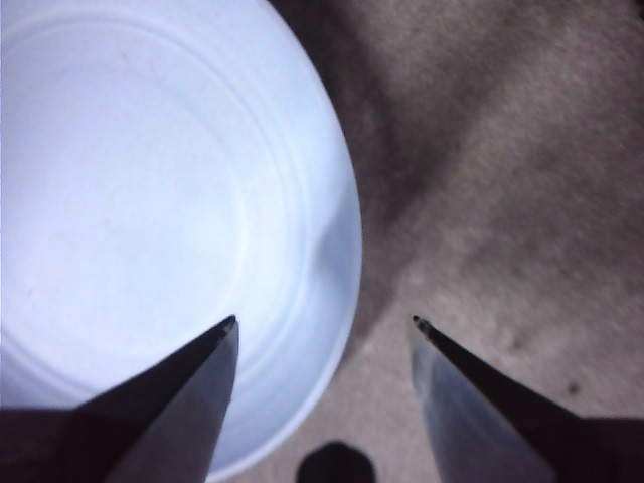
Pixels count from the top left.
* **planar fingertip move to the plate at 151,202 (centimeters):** left 7, then up 2
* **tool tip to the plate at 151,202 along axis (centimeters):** 5
